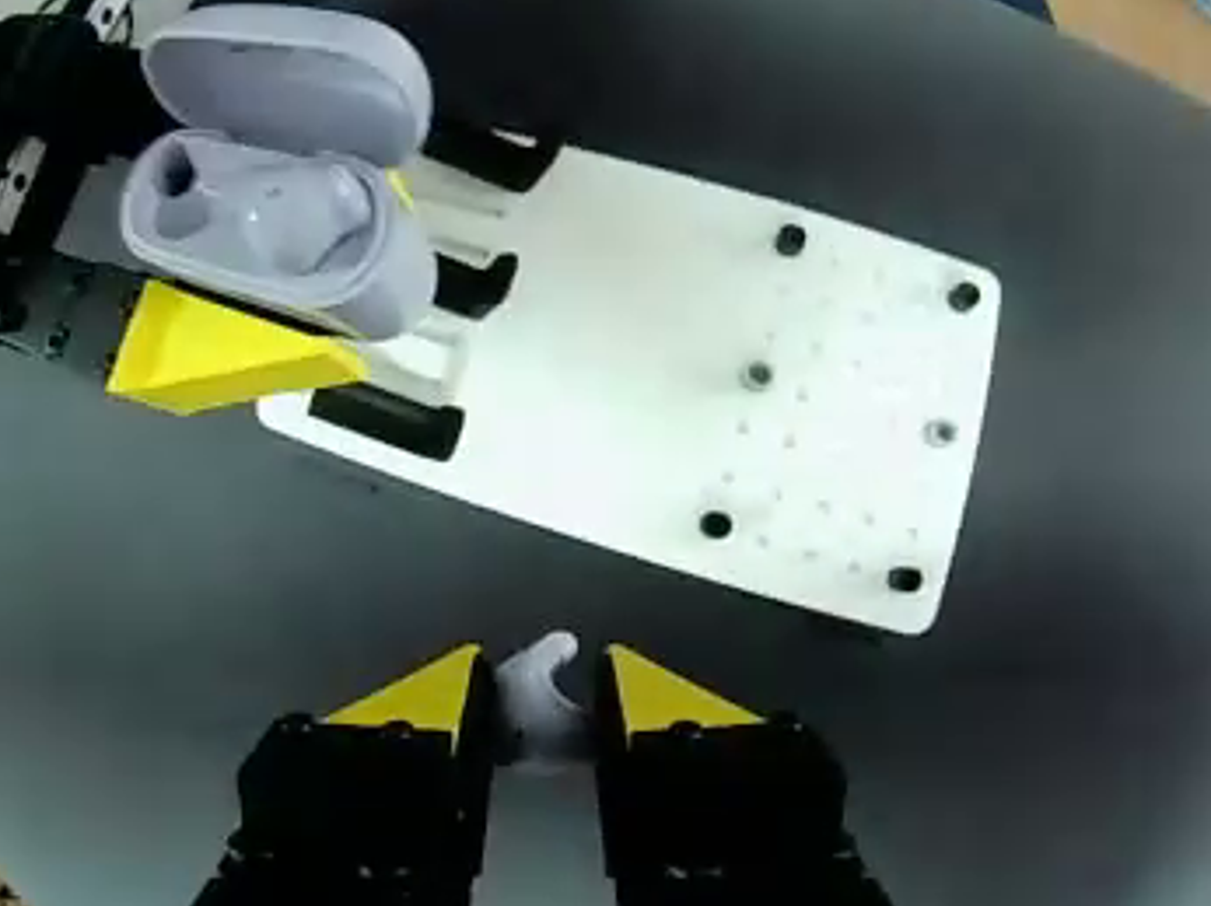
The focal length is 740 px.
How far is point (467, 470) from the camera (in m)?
0.29
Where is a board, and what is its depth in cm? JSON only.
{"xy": [838, 470], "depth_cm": 27.8}
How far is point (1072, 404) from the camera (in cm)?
27.8
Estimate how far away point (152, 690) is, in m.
0.29
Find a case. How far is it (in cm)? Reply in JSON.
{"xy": [285, 173], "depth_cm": 9.9}
